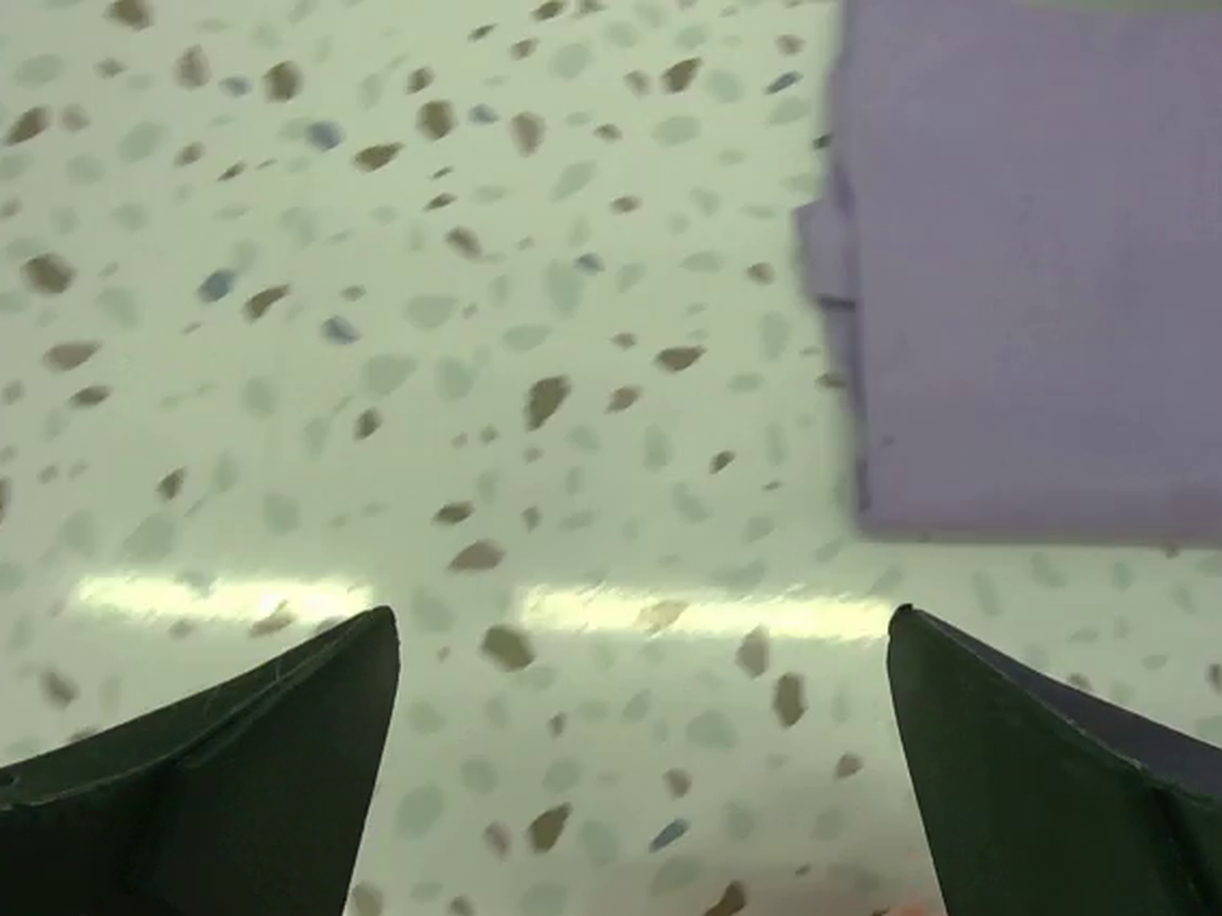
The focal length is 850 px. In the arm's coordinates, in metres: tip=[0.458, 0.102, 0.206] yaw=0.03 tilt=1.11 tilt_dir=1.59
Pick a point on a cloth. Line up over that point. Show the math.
Cloth: at (1065, 225)
Spot straight below the gripper: (634, 687)
Offset right in the picture ≈ 0.188 m
Offset up in the picture ≈ 0.198 m
Picture right, in the arm's axes = (cos(yaw), sin(yaw)) = (cos(0.03), sin(0.03)) = (1.000, 0.030)
Picture up, in the arm's axes = (-sin(yaw), cos(yaw)) = (-0.030, 1.000)
Move = offset right × picture right + offset up × picture up = 0.188 × (1.000, 0.030) + 0.198 × (-0.030, 1.000) = (0.182, 0.204) m
Goal = tip + move = (0.458, 0.102) + (0.182, 0.204) = (0.640, 0.306) m
Distance to move = √(0.182² + 0.204²) = 0.273 m
Already lined up (within 0.02 m)? 0.273 ≥ 0.02, so no
